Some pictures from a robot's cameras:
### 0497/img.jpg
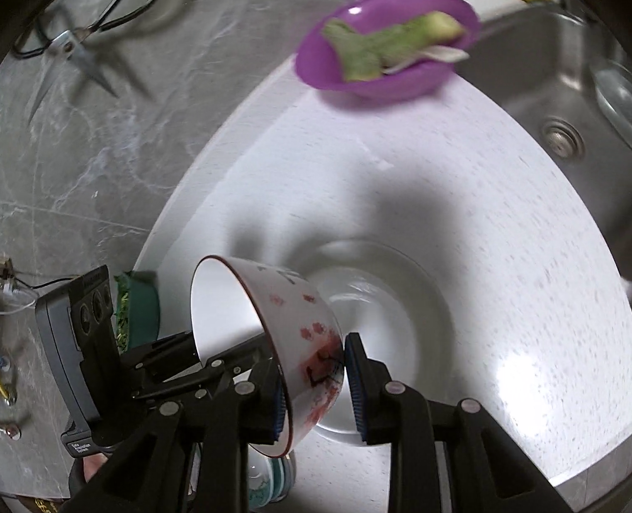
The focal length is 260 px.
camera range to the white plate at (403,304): 220 millimetres
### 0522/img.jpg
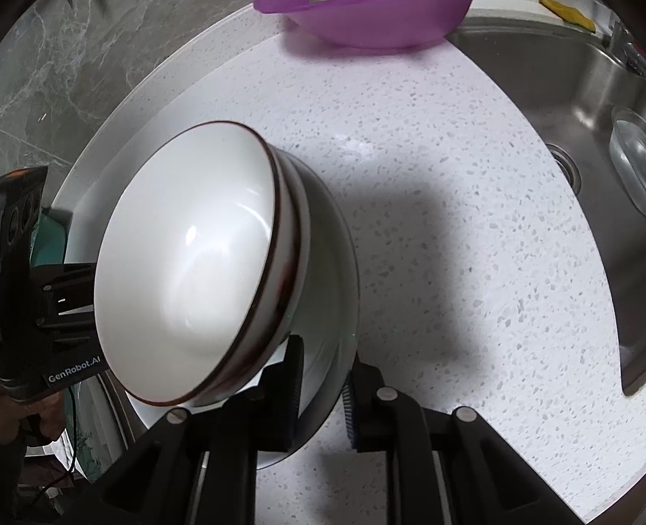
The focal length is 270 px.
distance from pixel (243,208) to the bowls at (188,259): 50 millimetres
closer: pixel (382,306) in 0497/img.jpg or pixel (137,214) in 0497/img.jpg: pixel (382,306) in 0497/img.jpg
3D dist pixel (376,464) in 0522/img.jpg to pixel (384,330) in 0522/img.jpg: 84 millimetres
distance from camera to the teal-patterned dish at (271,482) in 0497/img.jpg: 220 millimetres
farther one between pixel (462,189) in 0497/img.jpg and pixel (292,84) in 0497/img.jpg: pixel (292,84) in 0497/img.jpg
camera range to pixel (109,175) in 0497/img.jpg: 325 millimetres
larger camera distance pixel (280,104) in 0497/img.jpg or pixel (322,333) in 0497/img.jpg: pixel (280,104) in 0497/img.jpg
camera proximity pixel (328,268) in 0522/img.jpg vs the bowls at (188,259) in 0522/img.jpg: pixel (328,268) in 0522/img.jpg
